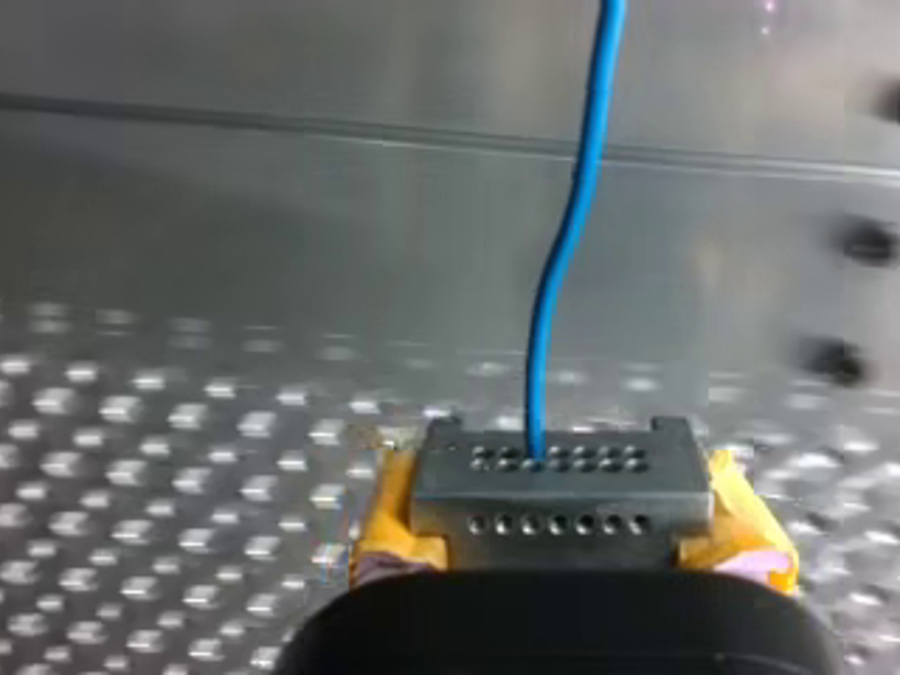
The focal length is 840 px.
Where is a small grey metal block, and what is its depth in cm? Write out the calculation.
Pixel: (594, 507)
Opposite edges: (412, 493), (710, 493)
Span in the image = 710 − 412 = 298 px
True span ≈ 4.0 cm
Depth = focal length × true span / span in the image = 840 × 4.0 / 298 = 11.3 cm
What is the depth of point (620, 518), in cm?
11.5
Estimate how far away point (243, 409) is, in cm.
23.0
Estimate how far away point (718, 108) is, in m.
0.19
